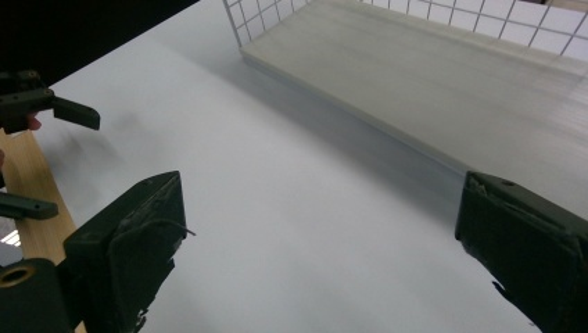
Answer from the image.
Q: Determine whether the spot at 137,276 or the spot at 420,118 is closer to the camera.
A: spot at 137,276
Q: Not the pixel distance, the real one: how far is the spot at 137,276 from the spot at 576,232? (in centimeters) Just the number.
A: 9.1
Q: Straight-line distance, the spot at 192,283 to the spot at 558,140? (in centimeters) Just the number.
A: 28.5
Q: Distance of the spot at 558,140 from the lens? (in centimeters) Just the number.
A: 21.5
